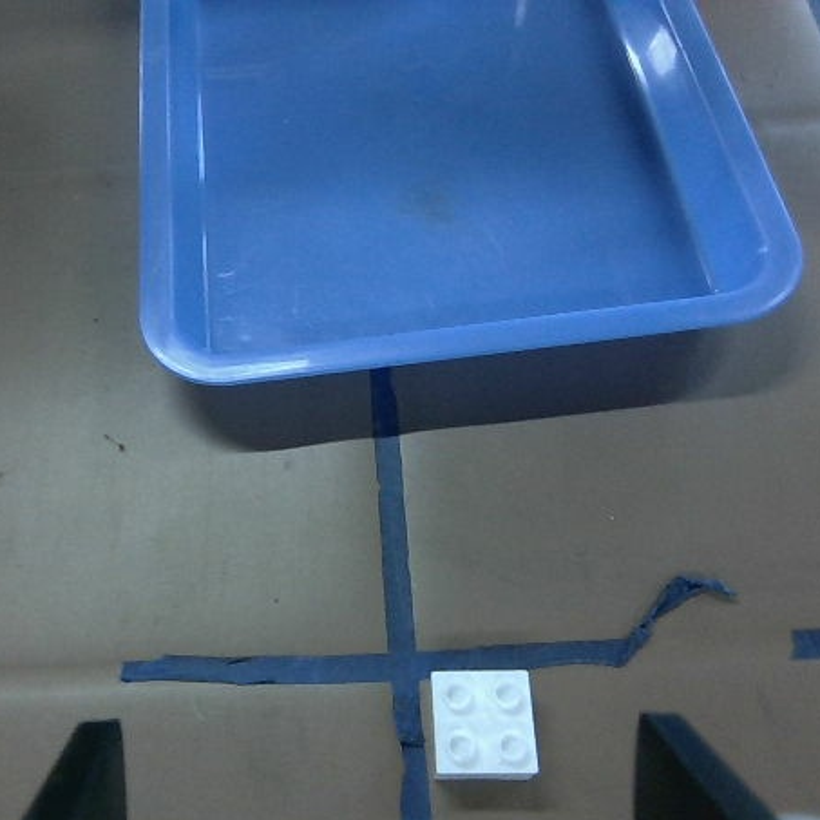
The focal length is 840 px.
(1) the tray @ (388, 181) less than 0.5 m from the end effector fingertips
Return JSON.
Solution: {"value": true}
